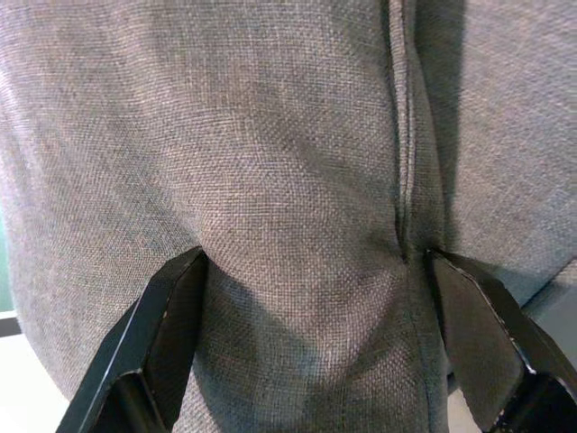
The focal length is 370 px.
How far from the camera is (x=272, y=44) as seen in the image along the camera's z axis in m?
0.079

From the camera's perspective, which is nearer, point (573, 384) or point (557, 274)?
point (573, 384)

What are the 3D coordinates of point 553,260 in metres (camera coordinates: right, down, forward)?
(0.074, 0.013, 0.101)

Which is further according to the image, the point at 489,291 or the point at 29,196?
the point at 29,196

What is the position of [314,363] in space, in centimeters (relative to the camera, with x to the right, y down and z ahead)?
(0.7, 3.7, 8.9)

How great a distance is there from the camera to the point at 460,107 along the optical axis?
0.296 feet

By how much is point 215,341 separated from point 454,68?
0.300 ft

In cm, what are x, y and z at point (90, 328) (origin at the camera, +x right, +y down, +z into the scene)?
(-6.5, 3.8, 12.0)

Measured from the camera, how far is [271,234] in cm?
8.7

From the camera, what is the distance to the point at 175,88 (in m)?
0.084

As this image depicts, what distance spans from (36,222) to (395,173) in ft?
0.361

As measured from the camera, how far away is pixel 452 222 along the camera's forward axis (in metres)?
0.107

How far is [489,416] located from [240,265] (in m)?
0.065

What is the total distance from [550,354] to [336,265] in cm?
4.4

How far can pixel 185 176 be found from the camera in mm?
94

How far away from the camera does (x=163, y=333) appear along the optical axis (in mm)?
74

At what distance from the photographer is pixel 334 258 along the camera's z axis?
0.289ft

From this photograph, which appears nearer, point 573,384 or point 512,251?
point 573,384

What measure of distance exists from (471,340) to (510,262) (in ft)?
0.115

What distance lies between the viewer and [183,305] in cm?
8.3

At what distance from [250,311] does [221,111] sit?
50mm
